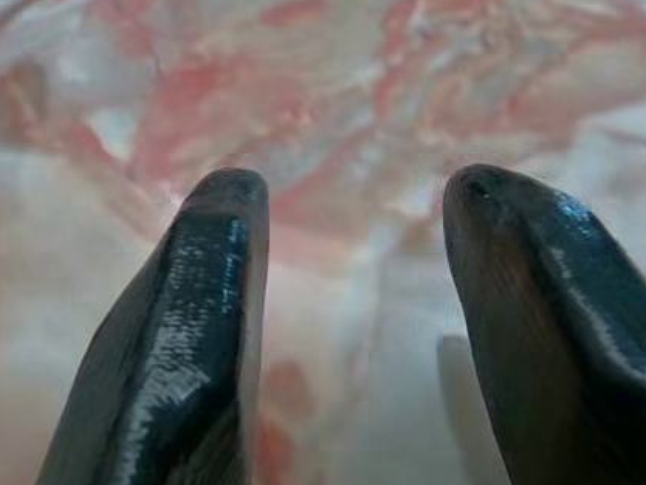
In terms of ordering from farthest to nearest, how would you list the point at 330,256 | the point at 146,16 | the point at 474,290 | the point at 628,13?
the point at 146,16 → the point at 628,13 → the point at 330,256 → the point at 474,290

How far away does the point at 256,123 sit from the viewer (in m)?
0.19

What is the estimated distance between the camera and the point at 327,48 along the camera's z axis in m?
0.22

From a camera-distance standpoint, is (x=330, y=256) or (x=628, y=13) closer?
(x=330, y=256)

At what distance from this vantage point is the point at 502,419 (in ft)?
0.31

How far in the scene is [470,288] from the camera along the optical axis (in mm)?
104

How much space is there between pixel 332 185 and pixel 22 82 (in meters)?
0.14

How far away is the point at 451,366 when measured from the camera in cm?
11.6

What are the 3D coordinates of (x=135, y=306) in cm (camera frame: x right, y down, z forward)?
(-1.9, 0.6, 6.3)

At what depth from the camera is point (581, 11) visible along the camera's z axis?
0.21m

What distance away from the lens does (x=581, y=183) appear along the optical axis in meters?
0.15

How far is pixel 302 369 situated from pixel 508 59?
0.12 meters

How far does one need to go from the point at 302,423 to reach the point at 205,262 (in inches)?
2.11

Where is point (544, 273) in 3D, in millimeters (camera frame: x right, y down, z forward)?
(23, 3, 69)

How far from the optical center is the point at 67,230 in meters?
0.16

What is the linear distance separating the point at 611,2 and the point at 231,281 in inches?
7.82

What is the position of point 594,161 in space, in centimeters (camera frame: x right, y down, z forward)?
(6.4, -1.9, 15.5)

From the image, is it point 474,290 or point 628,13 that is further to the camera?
point 628,13

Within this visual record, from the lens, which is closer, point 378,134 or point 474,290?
point 474,290

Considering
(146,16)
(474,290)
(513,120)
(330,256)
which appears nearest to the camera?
(474,290)

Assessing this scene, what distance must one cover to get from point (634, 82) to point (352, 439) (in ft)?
0.43

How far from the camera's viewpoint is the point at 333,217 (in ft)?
0.49

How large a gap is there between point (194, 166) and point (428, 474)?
10.6 centimetres
